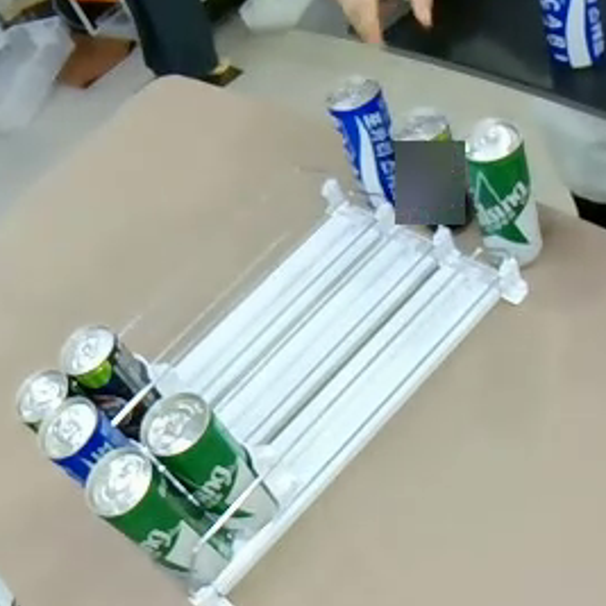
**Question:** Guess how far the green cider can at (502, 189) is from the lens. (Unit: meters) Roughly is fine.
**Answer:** 0.64 m.

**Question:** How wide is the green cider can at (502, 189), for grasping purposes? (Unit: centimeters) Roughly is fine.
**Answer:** 5 cm.

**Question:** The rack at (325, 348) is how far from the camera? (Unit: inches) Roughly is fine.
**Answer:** 28 in.

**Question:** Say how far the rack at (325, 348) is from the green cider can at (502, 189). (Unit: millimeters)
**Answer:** 208 mm.

